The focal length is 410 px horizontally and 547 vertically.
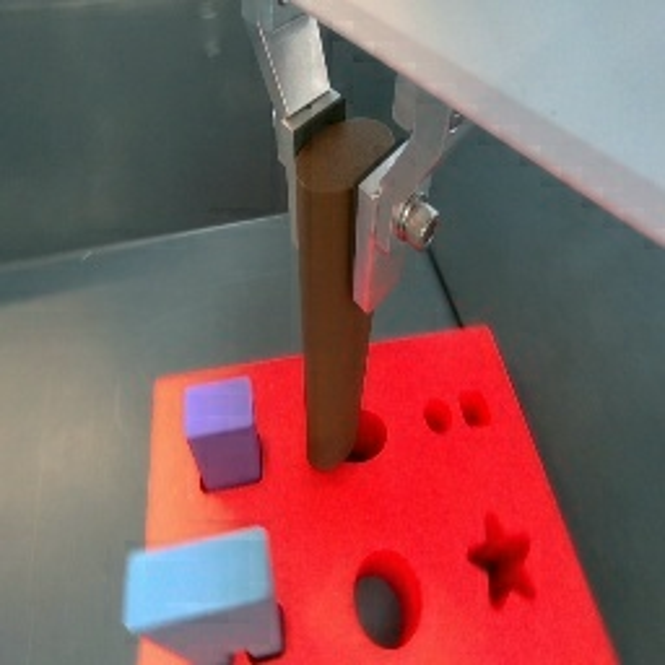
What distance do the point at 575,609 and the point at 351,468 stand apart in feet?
0.420

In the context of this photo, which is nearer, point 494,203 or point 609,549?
point 609,549

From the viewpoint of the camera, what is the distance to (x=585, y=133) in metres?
0.063

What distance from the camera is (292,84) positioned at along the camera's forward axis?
0.122 metres

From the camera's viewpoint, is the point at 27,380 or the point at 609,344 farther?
the point at 27,380

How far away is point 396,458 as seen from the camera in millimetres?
242

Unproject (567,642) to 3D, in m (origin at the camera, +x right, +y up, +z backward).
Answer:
(0.123, -0.118, -0.203)

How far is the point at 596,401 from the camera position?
0.264 m

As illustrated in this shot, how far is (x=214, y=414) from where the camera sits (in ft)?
0.630

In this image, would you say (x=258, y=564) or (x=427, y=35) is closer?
(x=427, y=35)

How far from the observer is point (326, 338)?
161 mm

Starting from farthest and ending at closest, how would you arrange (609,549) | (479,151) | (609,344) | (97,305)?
1. (479,151)
2. (97,305)
3. (609,344)
4. (609,549)

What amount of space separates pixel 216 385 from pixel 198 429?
0.019 m

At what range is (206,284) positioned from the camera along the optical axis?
1.164 ft

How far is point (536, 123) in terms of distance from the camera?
67 millimetres

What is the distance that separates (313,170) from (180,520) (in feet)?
0.547

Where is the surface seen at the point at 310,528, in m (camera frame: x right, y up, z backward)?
(-0.008, -0.080, -0.221)

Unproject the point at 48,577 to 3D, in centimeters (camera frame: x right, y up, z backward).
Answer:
(-17.0, -11.3, -24.6)

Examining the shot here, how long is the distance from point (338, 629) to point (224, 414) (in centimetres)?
9.8

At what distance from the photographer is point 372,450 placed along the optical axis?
27.4 centimetres

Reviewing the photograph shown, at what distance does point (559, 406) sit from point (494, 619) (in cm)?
12.8

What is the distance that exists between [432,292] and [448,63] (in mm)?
303

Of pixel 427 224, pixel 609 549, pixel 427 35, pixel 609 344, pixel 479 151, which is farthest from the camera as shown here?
pixel 479 151
